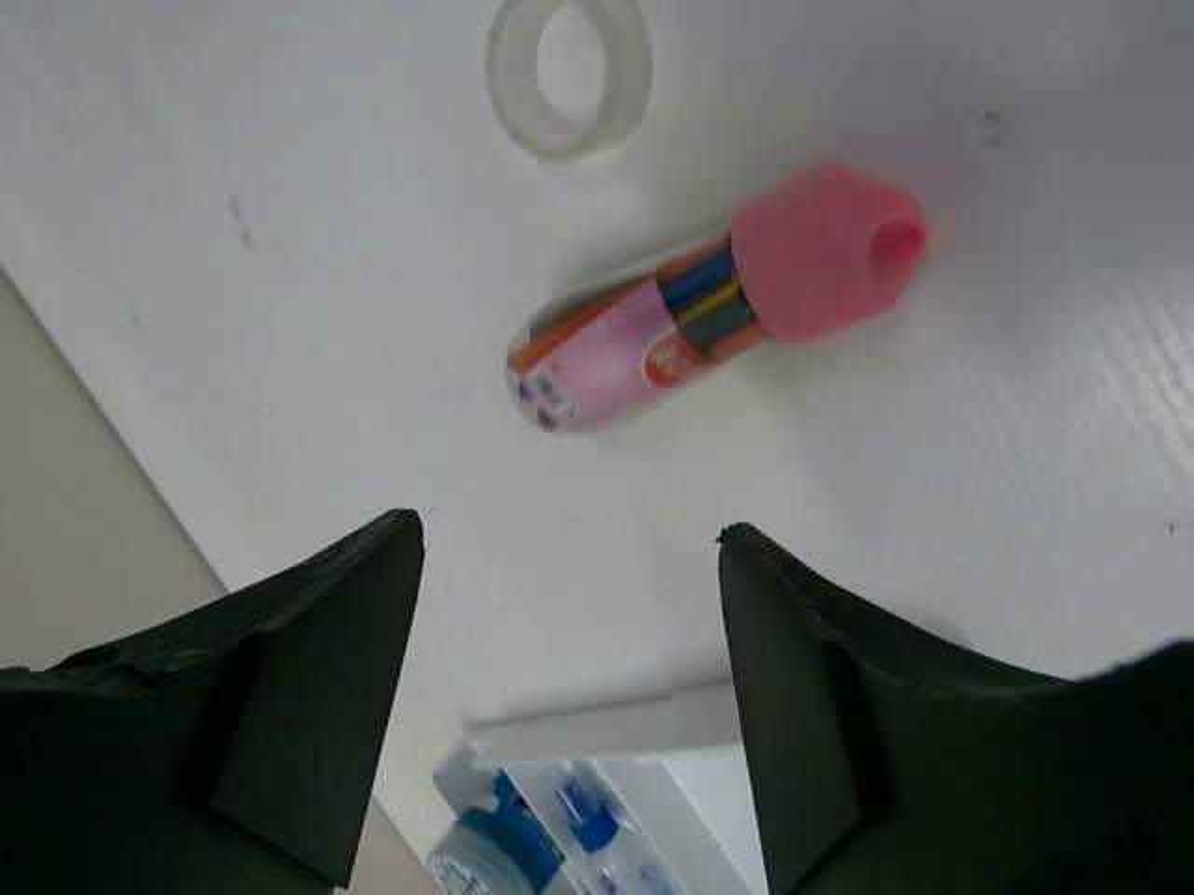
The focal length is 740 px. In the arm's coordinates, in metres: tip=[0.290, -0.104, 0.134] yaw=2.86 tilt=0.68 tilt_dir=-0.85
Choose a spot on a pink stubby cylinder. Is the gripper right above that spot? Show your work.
Pink stubby cylinder: at (719, 308)
Where the gripper would land: (793, 349)
Offset right in the picture ≈ -0.010 m
Offset up in the picture ≈ 0.023 m
Picture right, in the arm's axes = (cos(yaw), sin(yaw)) = (cos(2.86), sin(2.86)) = (-0.961, 0.278)
Picture up, in the arm's axes = (-sin(yaw), cos(yaw)) = (-0.278, -0.961)
Move = offset right × picture right + offset up × picture up = -0.010 × (-0.961, 0.278) + 0.023 × (-0.278, -0.961) = (0.003, -0.025) m
Goal = tip + move = (0.290, -0.104) + (0.003, -0.025) = (0.293, -0.129) m
Length of the move = √(0.003² + (-0.025)²) = 0.025 m
Lined up (within 0.02 m)? 0.025 ≥ 0.02, so no
